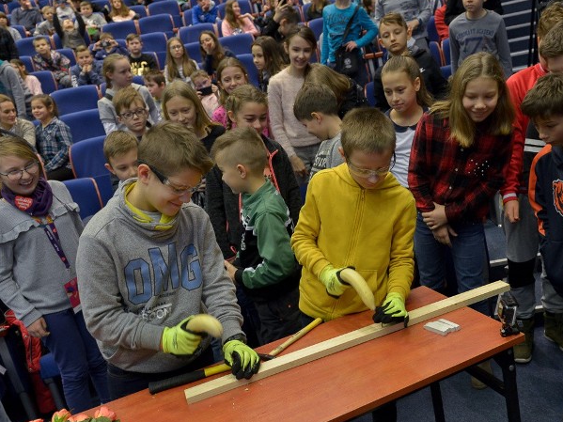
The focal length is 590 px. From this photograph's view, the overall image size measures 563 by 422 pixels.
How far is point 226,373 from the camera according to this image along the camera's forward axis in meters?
1.87

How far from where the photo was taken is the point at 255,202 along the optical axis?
2.52 metres

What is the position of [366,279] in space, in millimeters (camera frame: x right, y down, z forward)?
(318, 258, 2181)

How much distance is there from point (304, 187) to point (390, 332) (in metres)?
2.11

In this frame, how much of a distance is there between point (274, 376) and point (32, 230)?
1.60 meters

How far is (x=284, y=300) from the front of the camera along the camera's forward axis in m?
2.66

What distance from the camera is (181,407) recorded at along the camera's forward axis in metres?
1.74

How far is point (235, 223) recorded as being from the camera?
9.57 feet

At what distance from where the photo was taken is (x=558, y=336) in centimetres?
305

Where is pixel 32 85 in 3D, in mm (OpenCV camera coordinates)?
(-2964, -1489, 7294)

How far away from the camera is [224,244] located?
118 inches

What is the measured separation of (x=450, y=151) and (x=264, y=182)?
85 cm

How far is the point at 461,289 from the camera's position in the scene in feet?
9.38

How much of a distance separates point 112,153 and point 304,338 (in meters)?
1.93

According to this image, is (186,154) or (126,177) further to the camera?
(126,177)

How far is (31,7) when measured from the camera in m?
11.2

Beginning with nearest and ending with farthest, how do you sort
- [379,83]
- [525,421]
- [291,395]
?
[291,395]
[525,421]
[379,83]

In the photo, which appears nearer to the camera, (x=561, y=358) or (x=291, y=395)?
(x=291, y=395)

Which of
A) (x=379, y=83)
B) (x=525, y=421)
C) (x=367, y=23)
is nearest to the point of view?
(x=525, y=421)

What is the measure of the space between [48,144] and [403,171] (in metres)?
3.27

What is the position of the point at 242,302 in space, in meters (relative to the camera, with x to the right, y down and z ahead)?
(-0.20, 0.48, 3.11)

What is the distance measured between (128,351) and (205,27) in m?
7.53
